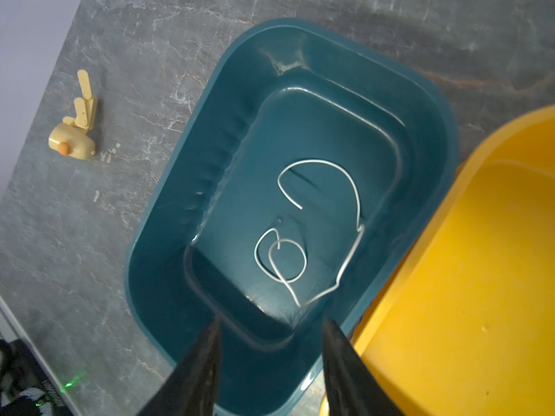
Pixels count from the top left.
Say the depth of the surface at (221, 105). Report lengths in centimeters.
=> About 18.1 centimeters.
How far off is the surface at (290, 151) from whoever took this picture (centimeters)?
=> 21.2 centimeters, roughly.
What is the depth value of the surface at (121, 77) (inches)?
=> It's about 10.8 inches away.
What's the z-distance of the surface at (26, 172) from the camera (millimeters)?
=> It's about 332 millimeters away.
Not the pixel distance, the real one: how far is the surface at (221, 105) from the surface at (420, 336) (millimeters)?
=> About 230 millimeters.
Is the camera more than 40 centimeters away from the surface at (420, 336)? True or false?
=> false
